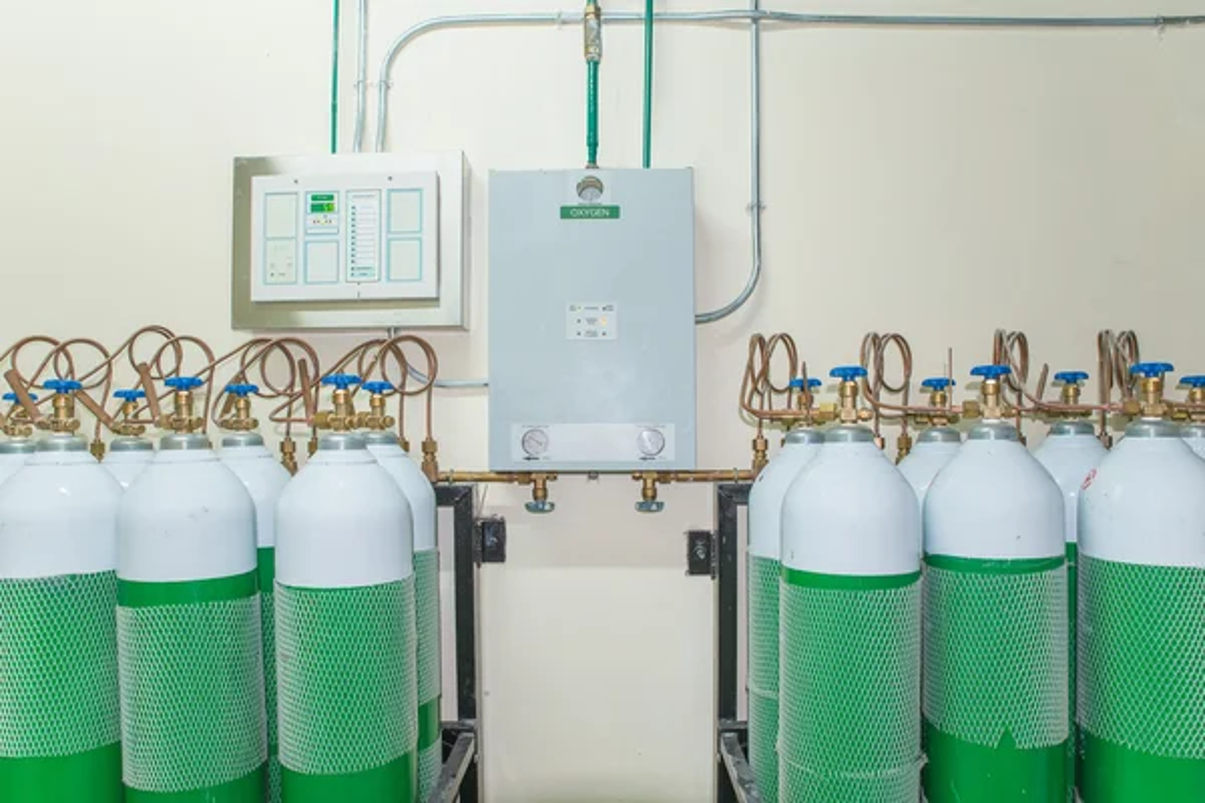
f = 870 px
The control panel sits 5ft from the camera.
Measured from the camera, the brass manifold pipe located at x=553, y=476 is 5ft away.
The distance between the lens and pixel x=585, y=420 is 5ft.
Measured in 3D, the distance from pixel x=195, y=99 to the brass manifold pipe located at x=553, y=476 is 3ft.
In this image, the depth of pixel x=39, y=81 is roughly 6ft.
